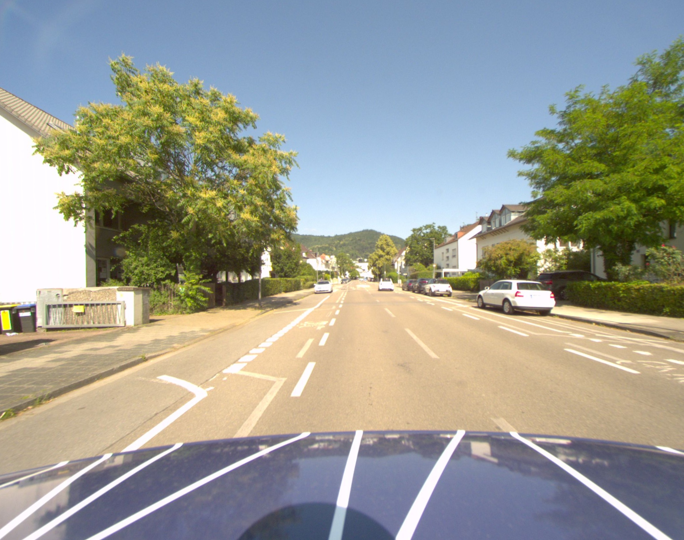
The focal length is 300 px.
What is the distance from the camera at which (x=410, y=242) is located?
251 ft

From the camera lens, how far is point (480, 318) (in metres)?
11.5

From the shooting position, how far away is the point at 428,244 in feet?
240

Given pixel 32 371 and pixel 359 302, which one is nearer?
pixel 32 371

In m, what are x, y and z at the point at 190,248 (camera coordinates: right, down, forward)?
(-6.86, -0.93, 14.23)

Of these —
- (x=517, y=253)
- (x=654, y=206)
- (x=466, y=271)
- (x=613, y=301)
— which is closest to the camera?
(x=654, y=206)

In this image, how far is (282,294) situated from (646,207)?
84.2 feet

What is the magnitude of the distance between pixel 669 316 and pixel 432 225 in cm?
6719

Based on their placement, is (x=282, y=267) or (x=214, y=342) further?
(x=282, y=267)

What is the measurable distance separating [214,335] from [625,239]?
54.9ft

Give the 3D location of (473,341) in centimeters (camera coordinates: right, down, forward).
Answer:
(344, 185, 756)

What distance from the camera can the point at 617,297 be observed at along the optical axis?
11711mm

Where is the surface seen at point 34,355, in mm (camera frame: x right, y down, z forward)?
(-6853, 1920, 7102)

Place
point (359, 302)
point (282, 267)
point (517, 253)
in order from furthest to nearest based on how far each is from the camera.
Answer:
1. point (282, 267)
2. point (517, 253)
3. point (359, 302)

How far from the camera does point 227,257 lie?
56.1 ft

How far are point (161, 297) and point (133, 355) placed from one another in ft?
23.4

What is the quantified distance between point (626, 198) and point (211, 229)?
55.8 ft

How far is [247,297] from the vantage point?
20.1 meters

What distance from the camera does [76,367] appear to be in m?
6.13

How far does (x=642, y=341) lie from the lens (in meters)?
7.31

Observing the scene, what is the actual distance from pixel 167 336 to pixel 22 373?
3866 millimetres

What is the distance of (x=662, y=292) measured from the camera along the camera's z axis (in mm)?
9879

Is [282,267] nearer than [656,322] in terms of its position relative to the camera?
No
